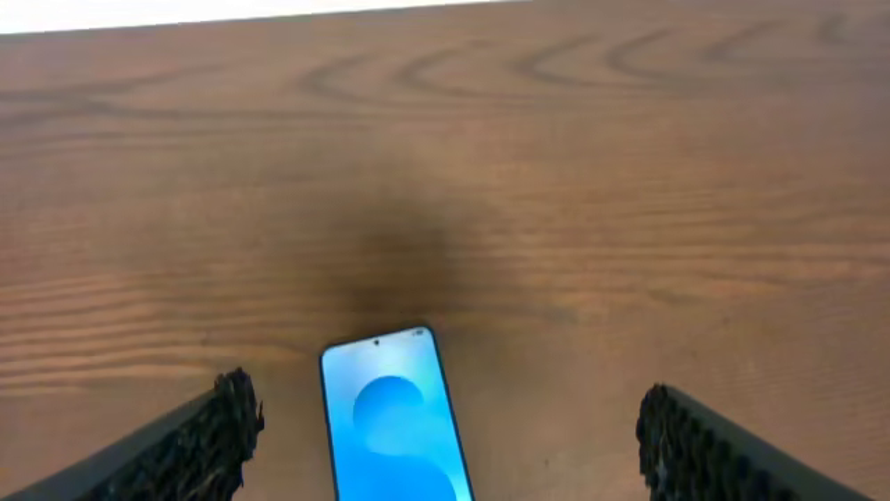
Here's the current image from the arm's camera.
Where is the phone at (394, 416) left-right relative to the gripper fingers, and how far?
Left: 32 mm
For alignment with the phone at (394, 416), how much vertical motion in the tool frame does the gripper need?
Down: 134 mm
Forward gap along the gripper's pointing direction between gripper tips and the phone at (394, 416)?
126 mm
